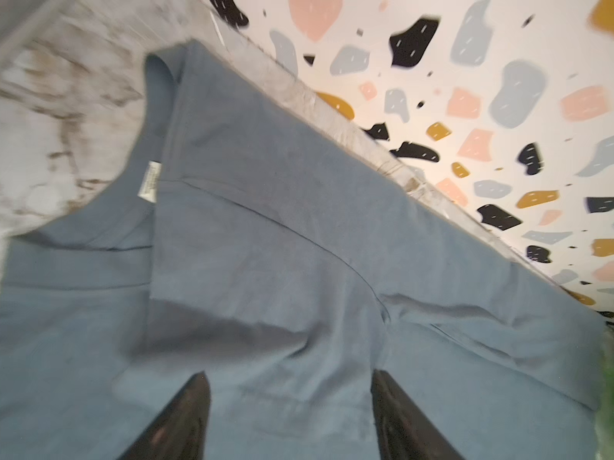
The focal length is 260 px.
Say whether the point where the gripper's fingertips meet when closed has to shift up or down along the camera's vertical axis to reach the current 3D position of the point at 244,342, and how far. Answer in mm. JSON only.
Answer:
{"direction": "down", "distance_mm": 27}

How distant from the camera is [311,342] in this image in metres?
0.22

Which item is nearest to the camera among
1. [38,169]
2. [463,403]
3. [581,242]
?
[38,169]

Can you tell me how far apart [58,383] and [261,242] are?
0.15 meters

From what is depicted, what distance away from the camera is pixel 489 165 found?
30.3cm

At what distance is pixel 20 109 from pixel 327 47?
9.60 inches

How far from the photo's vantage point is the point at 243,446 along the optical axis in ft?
0.59

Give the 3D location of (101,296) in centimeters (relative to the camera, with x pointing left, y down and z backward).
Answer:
(13.7, 4.2, -16.2)

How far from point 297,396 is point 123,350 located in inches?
5.18

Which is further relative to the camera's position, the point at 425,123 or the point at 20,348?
the point at 425,123

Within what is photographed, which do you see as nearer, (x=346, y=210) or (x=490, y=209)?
(x=346, y=210)

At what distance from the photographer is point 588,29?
0.19 meters

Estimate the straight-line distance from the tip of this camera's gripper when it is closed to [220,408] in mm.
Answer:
123

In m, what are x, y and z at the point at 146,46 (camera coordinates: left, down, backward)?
(0.130, -0.138, -0.206)

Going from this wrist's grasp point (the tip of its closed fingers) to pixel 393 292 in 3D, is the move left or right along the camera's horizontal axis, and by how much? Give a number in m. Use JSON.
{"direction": "right", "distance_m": 0.092}

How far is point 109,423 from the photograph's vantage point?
0.495 feet

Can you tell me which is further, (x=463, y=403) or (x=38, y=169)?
(x=463, y=403)

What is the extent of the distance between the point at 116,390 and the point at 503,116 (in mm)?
373

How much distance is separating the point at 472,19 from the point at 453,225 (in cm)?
19.1

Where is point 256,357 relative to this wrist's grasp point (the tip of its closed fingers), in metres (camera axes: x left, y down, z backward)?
(0.033, 0.039, -0.104)

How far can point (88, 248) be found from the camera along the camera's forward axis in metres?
0.16

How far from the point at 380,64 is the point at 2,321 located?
1.094ft

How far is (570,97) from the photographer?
22.5 centimetres

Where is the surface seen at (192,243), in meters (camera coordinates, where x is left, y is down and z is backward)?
(0.088, 0.010, -0.192)

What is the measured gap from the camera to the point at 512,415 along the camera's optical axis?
1.002 feet

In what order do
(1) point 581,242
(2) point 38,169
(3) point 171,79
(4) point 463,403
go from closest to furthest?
(2) point 38,169 < (3) point 171,79 < (4) point 463,403 < (1) point 581,242

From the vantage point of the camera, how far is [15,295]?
0.14 meters
